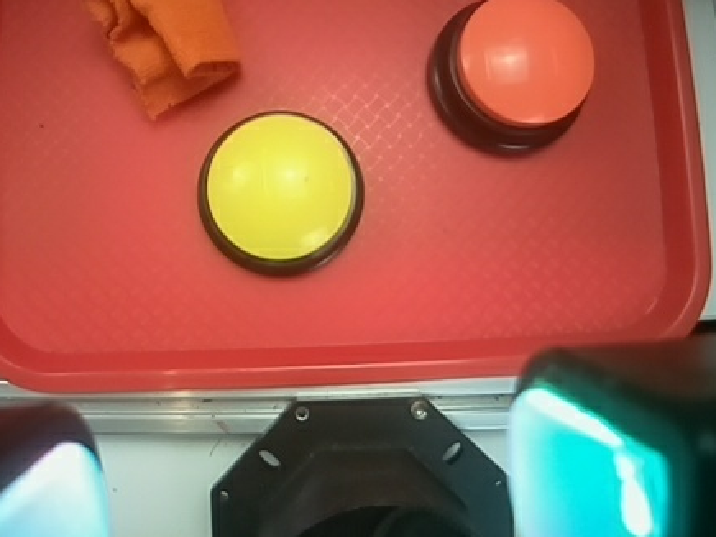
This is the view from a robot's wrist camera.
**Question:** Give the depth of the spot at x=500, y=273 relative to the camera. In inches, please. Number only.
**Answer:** 11.9

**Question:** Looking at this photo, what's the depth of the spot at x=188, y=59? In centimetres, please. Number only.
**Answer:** 25.5

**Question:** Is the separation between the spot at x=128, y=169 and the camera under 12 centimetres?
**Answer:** no

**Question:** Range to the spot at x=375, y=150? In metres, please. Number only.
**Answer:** 0.297

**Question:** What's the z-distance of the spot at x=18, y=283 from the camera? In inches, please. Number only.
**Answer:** 11.0

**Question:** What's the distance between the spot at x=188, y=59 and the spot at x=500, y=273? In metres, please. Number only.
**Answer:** 0.198

